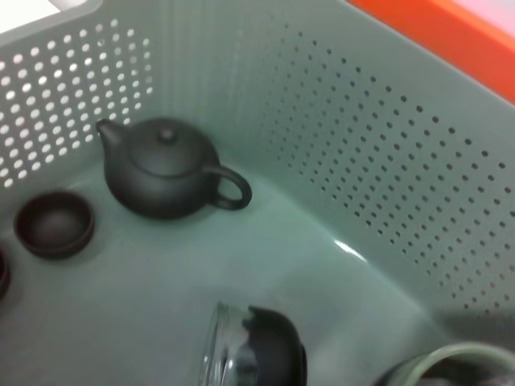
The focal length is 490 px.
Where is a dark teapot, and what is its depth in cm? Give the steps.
Location: (163, 169)
Endpoints: (173, 121), (175, 217)
Size in the image = sqrt((175 - 173)^2 + (217 - 121)^2) = 96 px
Actual size ≈ 6.7 cm
Depth = focal length * actual size / size in the image = 490 * 6.7 / 96 = 34.2 cm
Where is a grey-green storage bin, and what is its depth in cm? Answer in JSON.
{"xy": [372, 150], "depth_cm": 30.0}
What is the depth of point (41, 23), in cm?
27.1
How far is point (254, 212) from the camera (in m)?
0.371
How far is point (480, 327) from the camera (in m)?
0.333
